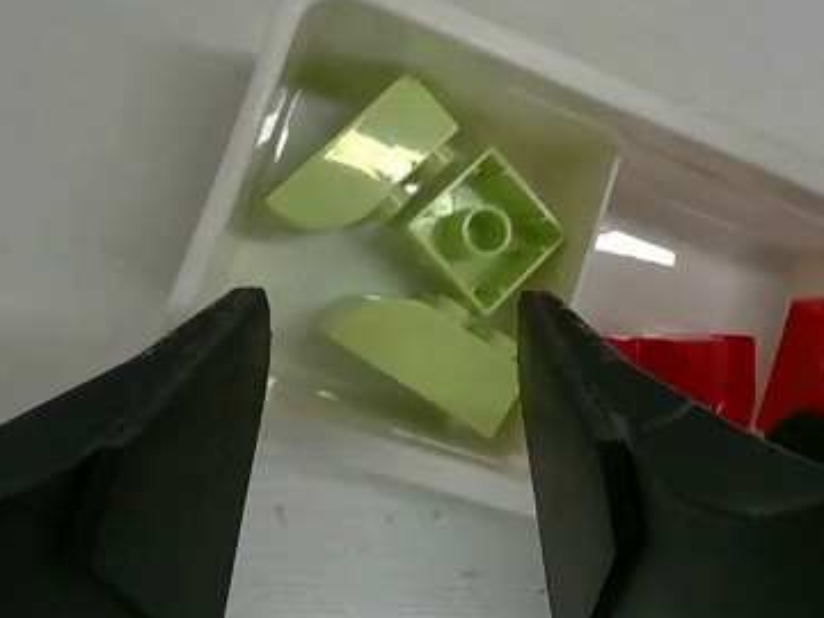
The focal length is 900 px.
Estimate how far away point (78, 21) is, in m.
0.233
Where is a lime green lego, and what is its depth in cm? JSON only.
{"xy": [397, 140], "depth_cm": 21.7}
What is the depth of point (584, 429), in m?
0.091
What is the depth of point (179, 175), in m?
0.238
